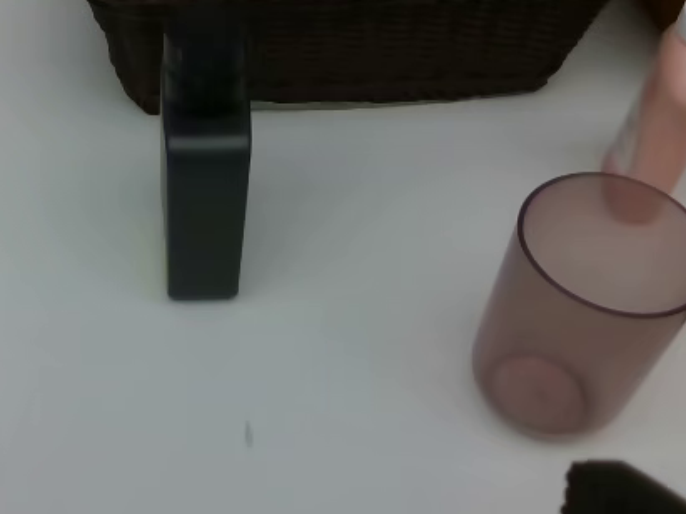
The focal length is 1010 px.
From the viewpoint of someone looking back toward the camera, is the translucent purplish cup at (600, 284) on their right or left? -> Left.
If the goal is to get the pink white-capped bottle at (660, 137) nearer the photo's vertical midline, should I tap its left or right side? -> Right.
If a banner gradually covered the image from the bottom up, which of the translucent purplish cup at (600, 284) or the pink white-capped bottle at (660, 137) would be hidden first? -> The translucent purplish cup.
